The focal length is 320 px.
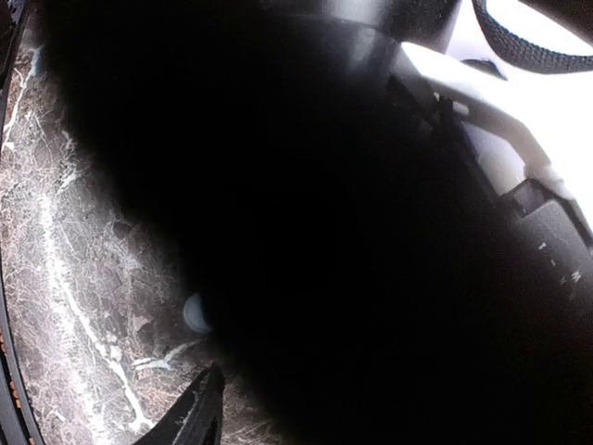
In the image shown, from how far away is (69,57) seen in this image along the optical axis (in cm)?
29.7

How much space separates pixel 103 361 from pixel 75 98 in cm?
27.8

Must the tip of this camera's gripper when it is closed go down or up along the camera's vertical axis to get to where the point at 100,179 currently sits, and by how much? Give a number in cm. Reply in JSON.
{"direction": "up", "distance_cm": 9.5}

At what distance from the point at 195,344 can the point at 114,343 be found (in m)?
0.07

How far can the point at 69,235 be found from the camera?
0.798ft

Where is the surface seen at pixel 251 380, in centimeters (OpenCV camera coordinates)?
(-3.2, 13.9, 25.7)

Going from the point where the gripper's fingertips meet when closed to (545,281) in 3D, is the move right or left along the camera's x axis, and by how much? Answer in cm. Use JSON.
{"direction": "right", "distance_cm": 6.0}

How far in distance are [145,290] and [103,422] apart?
0.12m

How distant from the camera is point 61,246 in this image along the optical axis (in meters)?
0.24

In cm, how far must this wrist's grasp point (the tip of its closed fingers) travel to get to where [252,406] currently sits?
19.3

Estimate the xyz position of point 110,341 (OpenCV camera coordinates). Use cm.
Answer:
(-15.0, 10.0, 22.8)

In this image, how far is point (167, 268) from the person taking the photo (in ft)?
0.88

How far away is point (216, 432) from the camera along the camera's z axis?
0.273ft

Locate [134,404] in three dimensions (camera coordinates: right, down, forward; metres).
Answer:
(-0.129, 0.153, 0.217)

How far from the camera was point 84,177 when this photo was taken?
26.5cm

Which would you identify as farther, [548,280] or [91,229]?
[91,229]

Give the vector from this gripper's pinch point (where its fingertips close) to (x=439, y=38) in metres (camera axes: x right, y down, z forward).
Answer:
(0.042, -0.104, -0.022)

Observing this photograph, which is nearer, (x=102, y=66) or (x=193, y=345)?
(x=193, y=345)

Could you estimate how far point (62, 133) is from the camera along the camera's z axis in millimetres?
269

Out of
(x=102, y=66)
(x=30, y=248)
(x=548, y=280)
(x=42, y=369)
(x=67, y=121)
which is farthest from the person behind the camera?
(x=102, y=66)

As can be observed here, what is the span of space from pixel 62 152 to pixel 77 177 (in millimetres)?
37

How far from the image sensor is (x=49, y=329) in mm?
210

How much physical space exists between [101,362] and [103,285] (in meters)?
0.07

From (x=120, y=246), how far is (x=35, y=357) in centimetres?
13.2

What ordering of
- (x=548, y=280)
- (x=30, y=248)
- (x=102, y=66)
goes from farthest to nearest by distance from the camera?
(x=102, y=66) > (x=30, y=248) > (x=548, y=280)

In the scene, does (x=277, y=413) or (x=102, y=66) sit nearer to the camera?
(x=277, y=413)

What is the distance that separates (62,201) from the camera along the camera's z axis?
0.25 metres
